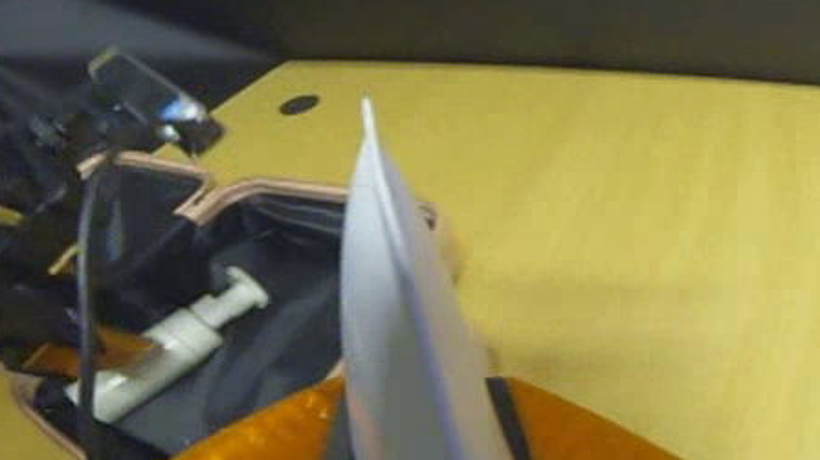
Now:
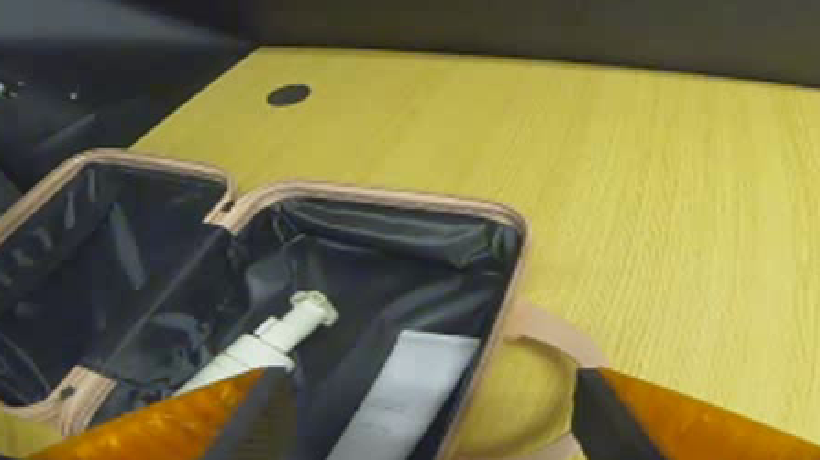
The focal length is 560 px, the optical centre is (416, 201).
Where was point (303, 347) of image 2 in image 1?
[233, 325]
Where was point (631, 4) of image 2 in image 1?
[609, 2]
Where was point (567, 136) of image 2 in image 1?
[545, 140]
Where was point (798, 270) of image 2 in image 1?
[774, 280]
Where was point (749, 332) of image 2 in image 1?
[696, 347]
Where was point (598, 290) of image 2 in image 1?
[547, 296]
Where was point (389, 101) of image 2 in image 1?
[384, 110]
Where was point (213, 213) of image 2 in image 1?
[184, 206]
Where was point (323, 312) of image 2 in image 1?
[255, 295]
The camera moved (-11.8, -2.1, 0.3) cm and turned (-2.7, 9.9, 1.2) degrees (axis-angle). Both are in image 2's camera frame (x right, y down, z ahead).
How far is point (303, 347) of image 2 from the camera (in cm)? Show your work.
Same point in image 1: (233, 325)
Lens distortion: too large to triangulate
Depth by eye ≈ 37.9 cm
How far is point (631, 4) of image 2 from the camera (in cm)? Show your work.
Same point in image 1: (609, 2)
Lens distortion: too large to triangulate
Depth by eye ≈ 49.2 cm
